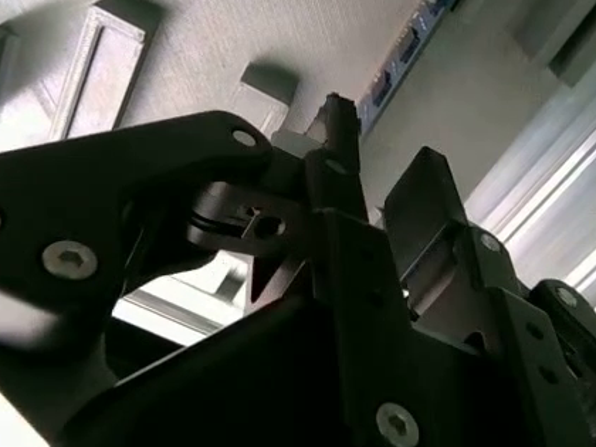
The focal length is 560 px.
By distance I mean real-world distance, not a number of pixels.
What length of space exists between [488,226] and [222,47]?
0.388 ft

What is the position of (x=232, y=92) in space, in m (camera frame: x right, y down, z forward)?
(-0.021, -0.042, 0.180)

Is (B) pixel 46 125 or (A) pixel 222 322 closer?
(B) pixel 46 125

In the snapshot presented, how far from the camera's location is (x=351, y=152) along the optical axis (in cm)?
12.9

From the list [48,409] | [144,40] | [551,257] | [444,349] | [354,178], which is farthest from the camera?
[551,257]

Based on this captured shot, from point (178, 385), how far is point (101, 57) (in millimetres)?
133

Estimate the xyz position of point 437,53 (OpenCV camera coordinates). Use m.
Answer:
(0.044, -0.053, 0.171)

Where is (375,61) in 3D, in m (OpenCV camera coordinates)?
(0.025, -0.051, 0.174)

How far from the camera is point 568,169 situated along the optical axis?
0.643ft

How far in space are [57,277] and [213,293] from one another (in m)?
0.177

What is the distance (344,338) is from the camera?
3.01 inches

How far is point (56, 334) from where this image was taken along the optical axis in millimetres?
70

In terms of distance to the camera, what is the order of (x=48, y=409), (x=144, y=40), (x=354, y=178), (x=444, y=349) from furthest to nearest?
(x=144, y=40) > (x=354, y=178) > (x=444, y=349) > (x=48, y=409)

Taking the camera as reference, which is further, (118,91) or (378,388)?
(118,91)

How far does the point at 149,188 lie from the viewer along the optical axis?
3.61 inches

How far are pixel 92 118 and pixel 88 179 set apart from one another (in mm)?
107

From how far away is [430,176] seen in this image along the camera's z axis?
0.142m

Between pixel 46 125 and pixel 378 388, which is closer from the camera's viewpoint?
pixel 378 388

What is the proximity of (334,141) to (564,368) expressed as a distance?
7.0cm

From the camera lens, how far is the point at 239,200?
106mm

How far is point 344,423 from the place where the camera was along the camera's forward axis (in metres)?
0.066

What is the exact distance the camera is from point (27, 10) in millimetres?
175

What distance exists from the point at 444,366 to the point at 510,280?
0.037 meters
